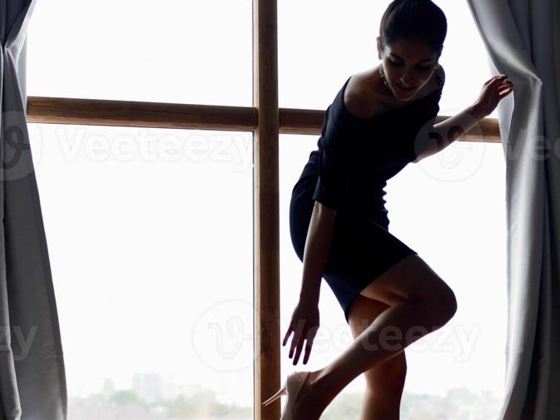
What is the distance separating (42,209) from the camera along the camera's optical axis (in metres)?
2.91

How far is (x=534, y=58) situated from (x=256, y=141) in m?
0.94

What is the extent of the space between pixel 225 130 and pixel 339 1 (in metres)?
0.60

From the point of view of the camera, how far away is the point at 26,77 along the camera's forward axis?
289 centimetres

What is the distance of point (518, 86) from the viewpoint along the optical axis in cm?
320

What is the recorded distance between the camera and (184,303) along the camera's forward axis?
10.0 ft

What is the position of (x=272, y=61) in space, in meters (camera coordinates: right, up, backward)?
(-0.02, 0.47, -3.17)

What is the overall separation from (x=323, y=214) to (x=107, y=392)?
3.12 feet

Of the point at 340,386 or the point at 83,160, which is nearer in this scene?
the point at 340,386

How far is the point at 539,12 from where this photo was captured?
3.24m

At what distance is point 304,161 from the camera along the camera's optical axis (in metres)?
3.23

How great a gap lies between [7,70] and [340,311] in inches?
48.4

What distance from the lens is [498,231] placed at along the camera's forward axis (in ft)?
10.9

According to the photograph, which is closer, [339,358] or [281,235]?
[339,358]

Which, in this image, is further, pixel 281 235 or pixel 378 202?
pixel 281 235

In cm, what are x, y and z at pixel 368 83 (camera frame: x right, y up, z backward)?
(21, 30, -242)

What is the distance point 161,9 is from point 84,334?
103cm

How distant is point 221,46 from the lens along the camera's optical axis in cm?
319

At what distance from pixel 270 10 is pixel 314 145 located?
17.8 inches

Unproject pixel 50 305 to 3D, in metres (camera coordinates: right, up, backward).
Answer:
(-0.62, -0.26, -2.76)

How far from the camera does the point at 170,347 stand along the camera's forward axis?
9.90 ft
